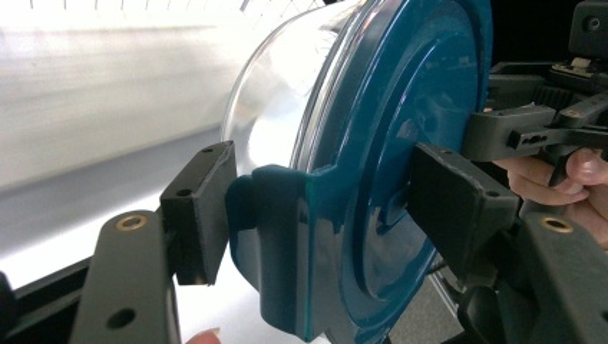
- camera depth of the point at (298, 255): 8 centimetres
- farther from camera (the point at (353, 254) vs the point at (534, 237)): The point at (353, 254)
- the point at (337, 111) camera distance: 8 centimetres
